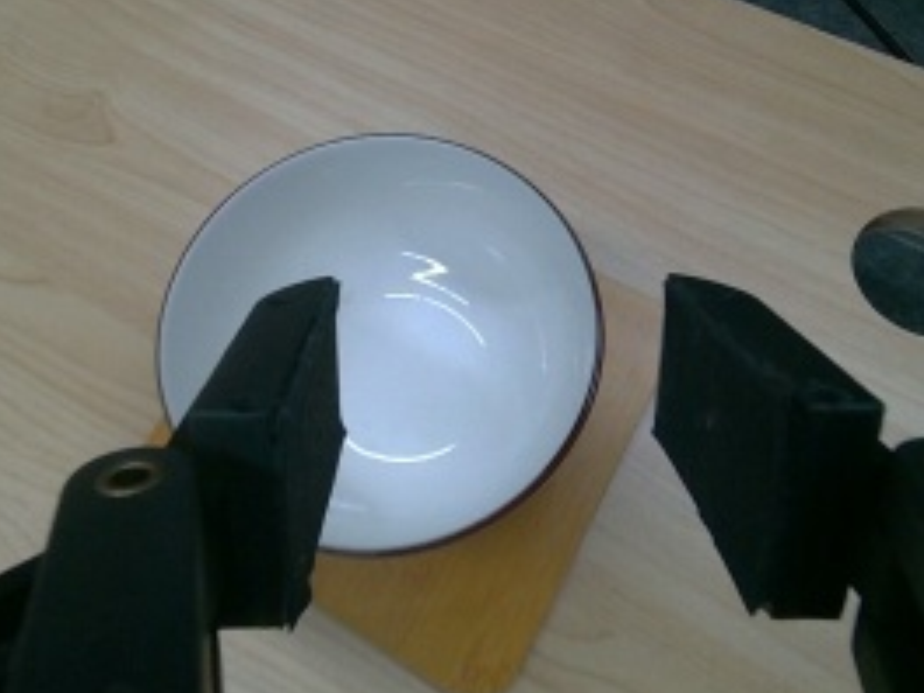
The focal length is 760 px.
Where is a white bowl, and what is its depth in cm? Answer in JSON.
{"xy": [393, 211], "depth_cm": 22.6}
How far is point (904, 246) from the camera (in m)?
0.277
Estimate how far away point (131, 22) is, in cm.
33.8
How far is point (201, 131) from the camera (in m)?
0.311
